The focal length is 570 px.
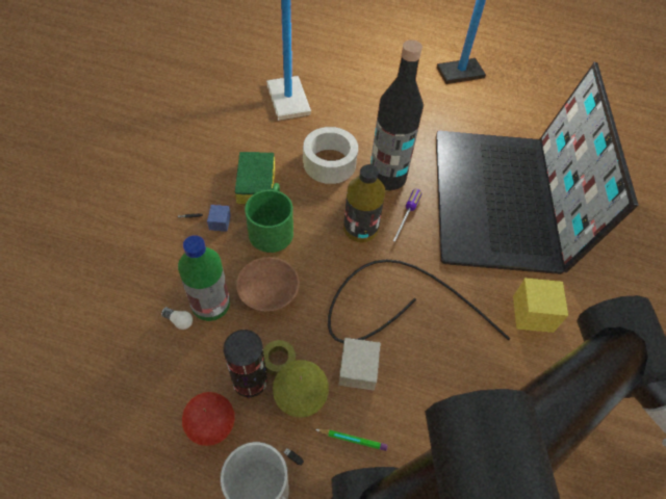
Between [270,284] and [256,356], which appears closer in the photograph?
[256,356]

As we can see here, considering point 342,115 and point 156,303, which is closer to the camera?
point 156,303

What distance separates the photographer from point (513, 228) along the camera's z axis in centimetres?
104.7

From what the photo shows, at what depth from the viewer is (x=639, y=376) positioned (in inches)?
25.54

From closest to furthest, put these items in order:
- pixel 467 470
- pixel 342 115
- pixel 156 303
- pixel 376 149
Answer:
pixel 467 470, pixel 156 303, pixel 376 149, pixel 342 115

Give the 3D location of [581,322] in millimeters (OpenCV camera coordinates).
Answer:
(327, 97, 748)

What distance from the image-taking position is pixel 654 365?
664 mm

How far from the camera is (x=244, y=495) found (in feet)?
2.56

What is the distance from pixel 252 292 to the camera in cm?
95.6

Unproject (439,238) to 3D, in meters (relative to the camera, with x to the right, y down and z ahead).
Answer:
(0.195, -0.020, 1.036)

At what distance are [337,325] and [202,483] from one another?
311 mm

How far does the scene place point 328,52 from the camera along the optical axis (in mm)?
1321

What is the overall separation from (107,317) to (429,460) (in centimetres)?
62.1

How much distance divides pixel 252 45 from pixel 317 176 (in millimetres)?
438

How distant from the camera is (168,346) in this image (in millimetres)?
900

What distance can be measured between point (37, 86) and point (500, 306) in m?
1.05

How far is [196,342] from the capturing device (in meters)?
0.91
